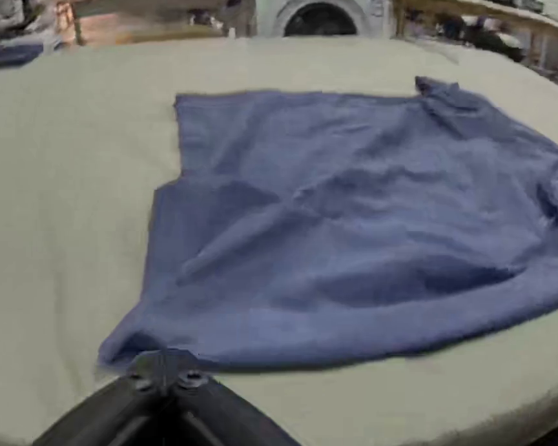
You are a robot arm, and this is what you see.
- Estimate depth: the spot at pixel (440, 313).
- 0.26 m.
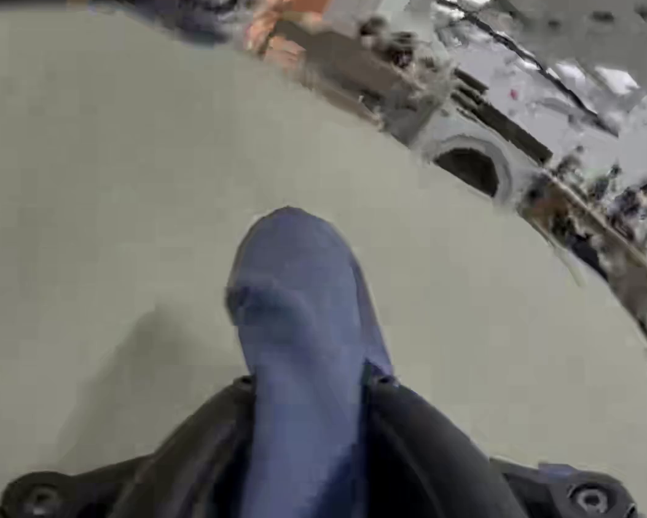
- Estimate depth: the spot at pixel (136, 224).
- 0.31 m.
